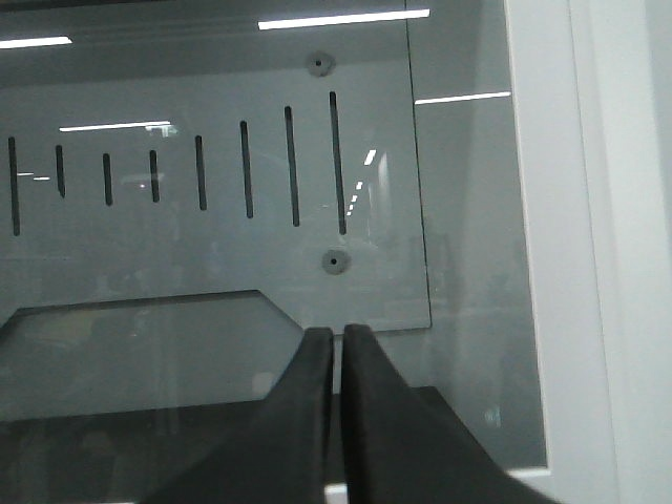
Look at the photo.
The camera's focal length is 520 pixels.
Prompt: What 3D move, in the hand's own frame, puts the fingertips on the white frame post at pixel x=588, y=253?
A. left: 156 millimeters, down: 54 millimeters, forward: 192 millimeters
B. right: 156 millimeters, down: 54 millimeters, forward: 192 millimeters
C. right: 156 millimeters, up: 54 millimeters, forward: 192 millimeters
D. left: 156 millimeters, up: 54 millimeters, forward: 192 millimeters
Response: B

